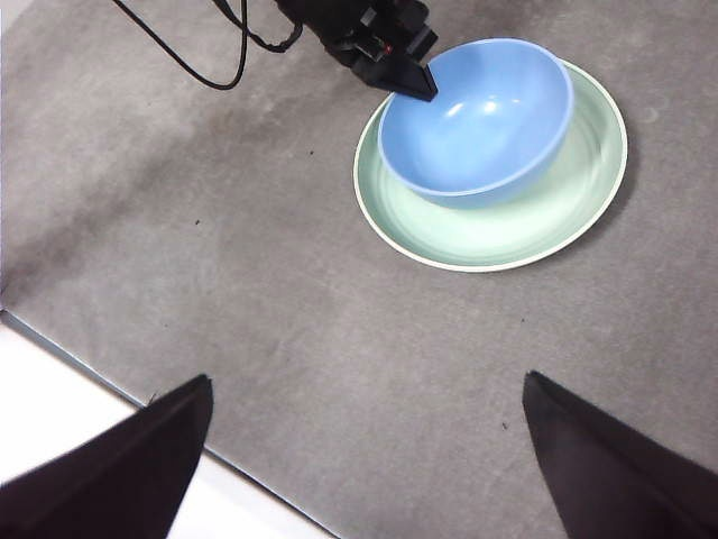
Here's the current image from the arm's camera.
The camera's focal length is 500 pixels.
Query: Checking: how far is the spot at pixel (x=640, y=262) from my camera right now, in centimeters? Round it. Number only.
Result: 34
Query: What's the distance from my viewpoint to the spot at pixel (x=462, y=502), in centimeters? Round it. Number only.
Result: 31
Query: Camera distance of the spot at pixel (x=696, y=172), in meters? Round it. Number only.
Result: 0.36
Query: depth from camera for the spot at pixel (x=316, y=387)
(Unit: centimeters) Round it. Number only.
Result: 37
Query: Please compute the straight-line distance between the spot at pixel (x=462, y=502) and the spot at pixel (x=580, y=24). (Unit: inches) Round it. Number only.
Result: 16
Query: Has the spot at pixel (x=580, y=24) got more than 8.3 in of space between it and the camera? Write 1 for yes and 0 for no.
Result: 1
